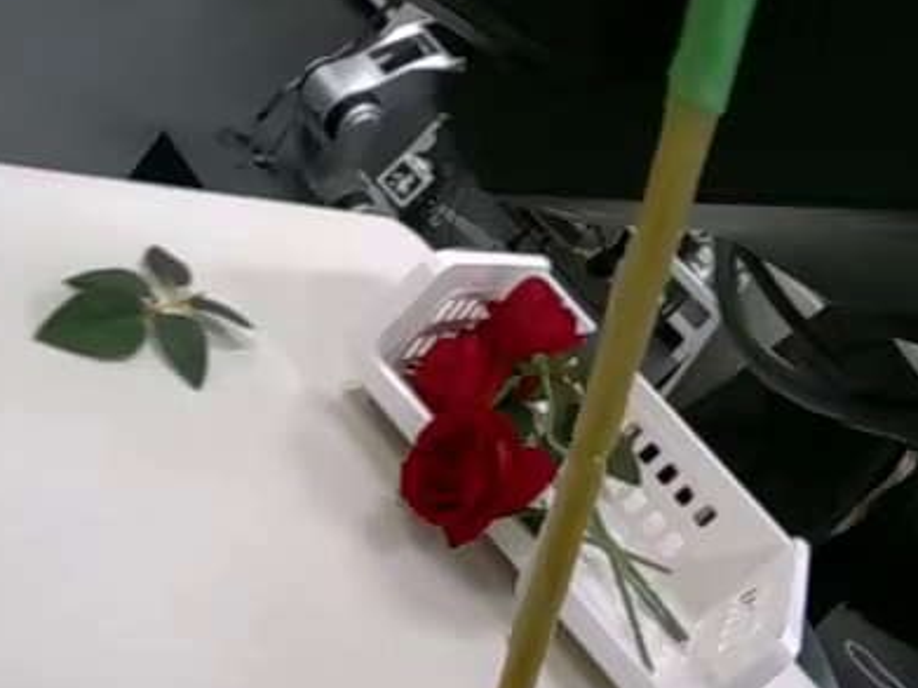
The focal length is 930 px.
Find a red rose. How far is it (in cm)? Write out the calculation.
Location: (463, 475)
Edge pixels: (424, 517), (514, 428)
Size in pixels = sqrt((514 - 424)^2 + (517 - 428)^2) = 127 px
True size ≈ 8.2 cm
Depth = focal length * true size / size in pixels = 930 * 8.2 / 127 = 60.0 cm
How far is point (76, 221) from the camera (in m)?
0.575
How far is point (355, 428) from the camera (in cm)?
63.9
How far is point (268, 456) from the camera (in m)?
0.543
